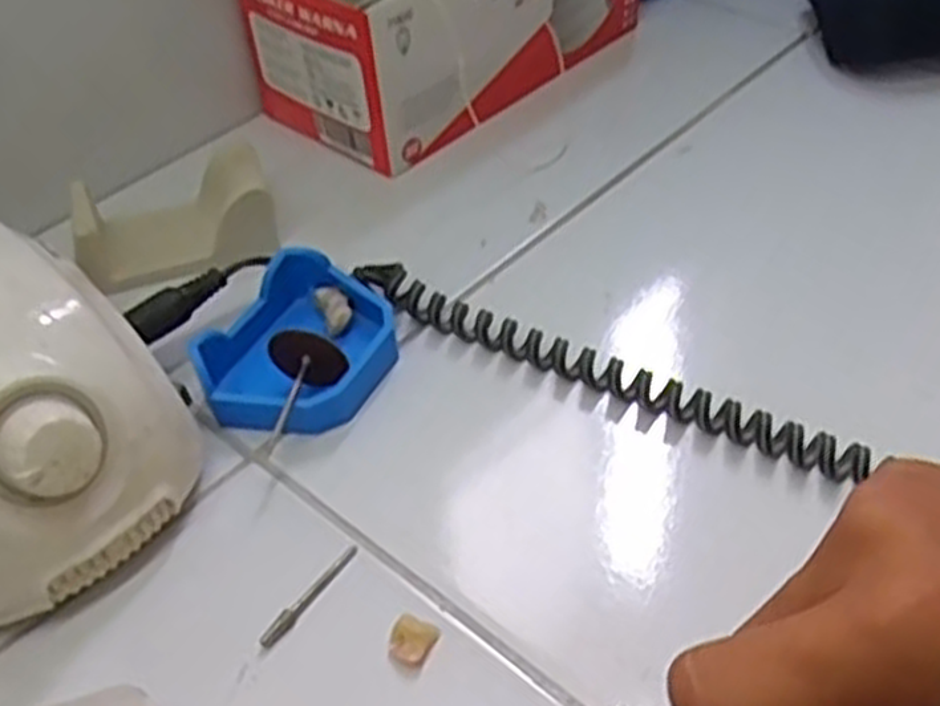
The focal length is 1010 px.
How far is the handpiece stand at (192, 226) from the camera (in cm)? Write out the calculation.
Opposite edges: (73, 245), (272, 197)
Real span ≈ 9.2 cm
Apparent span = √((272 − 73)² + (245 − 197)²) = 205 px
Depth = focal length × real span / apparent span = 1010 × 9.2 / 205 = 45.3 cm
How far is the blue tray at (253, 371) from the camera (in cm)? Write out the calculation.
Opposite edges: (360, 281), (223, 425)
Real span ≈ 7.7 cm
Apparent span = √((360 − 223)² + (425 − 281)²) = 199 px
Depth = focal length × real span / apparent span = 1010 × 7.7 / 199 = 39.1 cm
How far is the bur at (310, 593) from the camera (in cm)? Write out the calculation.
Opposite edges: (352, 545), (261, 646)
Real span ≈ 4.4 cm
Apparent span = √((352 − 261)² + (646 − 545)²) = 136 px
Depth = focal length × real span / apparent span = 1010 × 4.4 / 136 = 32.7 cm
